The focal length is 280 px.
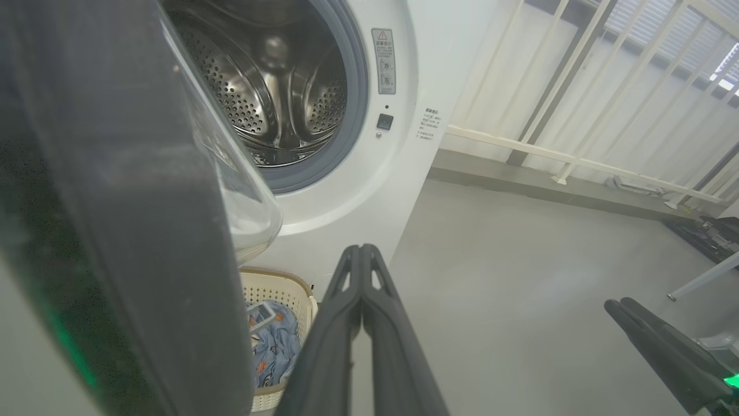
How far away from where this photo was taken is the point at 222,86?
642 mm

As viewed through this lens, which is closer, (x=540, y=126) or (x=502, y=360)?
(x=502, y=360)

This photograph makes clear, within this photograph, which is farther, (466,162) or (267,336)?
(466,162)

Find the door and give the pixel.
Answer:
(115, 203)

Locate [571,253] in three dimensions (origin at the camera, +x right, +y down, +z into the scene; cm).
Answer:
(81.3, 20.1, 112.8)

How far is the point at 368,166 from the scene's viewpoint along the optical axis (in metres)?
0.461

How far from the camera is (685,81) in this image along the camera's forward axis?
1.301 m

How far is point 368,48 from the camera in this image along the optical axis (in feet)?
1.179

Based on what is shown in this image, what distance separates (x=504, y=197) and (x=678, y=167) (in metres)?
1.229

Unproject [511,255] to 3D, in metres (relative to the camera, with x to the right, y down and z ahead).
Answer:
(0.512, 0.184, 1.017)

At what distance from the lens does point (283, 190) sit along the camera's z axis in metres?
0.471

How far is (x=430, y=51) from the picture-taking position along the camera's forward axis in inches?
14.03

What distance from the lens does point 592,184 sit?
1.644 meters

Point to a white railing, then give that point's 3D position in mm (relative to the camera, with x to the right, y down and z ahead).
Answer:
(577, 156), at (1094, -249, 1470)

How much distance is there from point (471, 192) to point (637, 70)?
0.916m

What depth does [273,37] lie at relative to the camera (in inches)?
24.43

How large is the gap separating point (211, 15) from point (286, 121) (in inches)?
10.35

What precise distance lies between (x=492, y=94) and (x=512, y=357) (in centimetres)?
108.6

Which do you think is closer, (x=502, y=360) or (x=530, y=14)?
(x=502, y=360)
